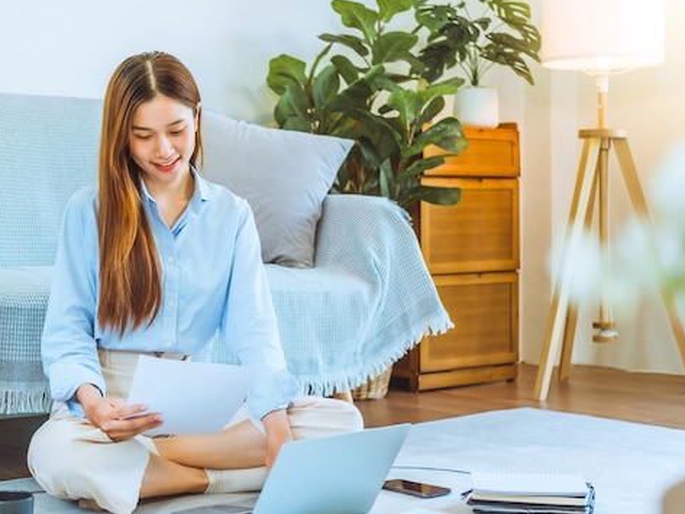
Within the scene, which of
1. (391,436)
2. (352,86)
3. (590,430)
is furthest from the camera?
(352,86)

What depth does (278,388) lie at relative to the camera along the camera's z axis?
1.98 meters

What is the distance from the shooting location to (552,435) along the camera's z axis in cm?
276

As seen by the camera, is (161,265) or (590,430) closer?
(161,265)

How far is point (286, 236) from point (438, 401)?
79 cm

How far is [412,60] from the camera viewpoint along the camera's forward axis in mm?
3605

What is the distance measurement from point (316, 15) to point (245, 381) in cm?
222

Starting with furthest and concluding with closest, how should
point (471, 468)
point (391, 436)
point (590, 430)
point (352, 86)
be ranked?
point (352, 86) > point (590, 430) > point (471, 468) > point (391, 436)

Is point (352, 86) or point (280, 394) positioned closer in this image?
point (280, 394)

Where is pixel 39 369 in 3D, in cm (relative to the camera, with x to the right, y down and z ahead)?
(-58, 22, 219)

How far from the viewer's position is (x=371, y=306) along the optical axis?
108 inches

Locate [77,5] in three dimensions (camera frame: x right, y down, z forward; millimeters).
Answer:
(-750, -714, 3224)

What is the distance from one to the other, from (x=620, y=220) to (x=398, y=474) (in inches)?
82.3

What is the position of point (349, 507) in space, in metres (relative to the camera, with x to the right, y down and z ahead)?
(0.01, 0.41, 1.88)

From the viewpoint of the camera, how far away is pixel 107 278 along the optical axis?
197 centimetres

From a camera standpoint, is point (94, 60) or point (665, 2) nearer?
point (94, 60)

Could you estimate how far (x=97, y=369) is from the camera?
1.95 metres

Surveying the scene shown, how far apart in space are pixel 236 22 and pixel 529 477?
2.06m

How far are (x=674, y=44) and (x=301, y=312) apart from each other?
203 centimetres

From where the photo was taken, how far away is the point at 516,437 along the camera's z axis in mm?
2728

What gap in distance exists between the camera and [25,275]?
7.80 feet

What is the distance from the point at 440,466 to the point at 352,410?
13.2 inches

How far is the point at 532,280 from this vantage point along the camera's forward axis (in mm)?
4403
